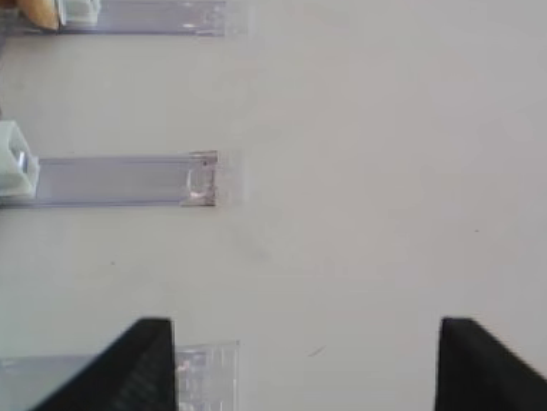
Estimate depth: the spot at <421, 398>. (in mm) No need to be exact. Just the number.
Answer: 327
Depth-wise, how much farther is the spot at <390, 90> than the spot at <318, 407>, in mm? No need to be exact. Just the number.
Answer: 130
I need to know: is the spot at <398, 355> over 500mm from the camera? Return a boolean.
Answer: false
